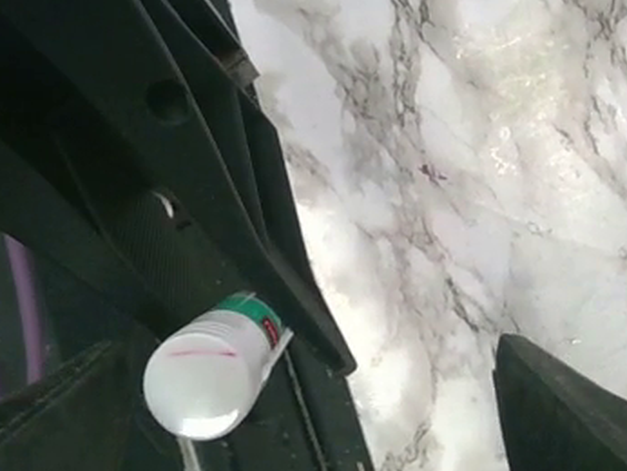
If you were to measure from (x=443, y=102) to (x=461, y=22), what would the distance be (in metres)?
0.044

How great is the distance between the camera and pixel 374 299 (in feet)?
1.202

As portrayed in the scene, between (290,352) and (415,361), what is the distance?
2.67 inches

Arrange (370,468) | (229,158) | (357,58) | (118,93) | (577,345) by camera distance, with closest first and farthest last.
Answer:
(118,93)
(229,158)
(577,345)
(370,468)
(357,58)

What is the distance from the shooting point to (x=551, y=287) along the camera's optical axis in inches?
13.49

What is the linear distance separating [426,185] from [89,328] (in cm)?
20.5

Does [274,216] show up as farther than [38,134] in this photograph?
Yes

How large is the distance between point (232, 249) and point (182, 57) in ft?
0.158

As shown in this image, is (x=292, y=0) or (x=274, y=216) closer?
(x=274, y=216)

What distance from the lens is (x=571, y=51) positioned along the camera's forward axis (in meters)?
0.356

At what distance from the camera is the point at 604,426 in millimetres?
90

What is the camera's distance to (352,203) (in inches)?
14.83

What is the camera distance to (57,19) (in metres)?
0.129

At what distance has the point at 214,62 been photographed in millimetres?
179

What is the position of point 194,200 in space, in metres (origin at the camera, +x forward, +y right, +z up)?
(0.156, -0.026, 0.008)

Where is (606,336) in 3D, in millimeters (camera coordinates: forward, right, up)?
(332, 140, -48)

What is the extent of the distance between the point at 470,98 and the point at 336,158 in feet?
0.251

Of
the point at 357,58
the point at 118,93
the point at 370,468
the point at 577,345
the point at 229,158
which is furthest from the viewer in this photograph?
the point at 357,58

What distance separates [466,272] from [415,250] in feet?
0.092

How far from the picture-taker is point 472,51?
370 millimetres

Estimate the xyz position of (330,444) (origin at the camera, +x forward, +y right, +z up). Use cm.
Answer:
(36.5, 0.9, -10.9)

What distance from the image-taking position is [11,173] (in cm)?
14.4

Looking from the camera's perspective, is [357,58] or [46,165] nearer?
[46,165]
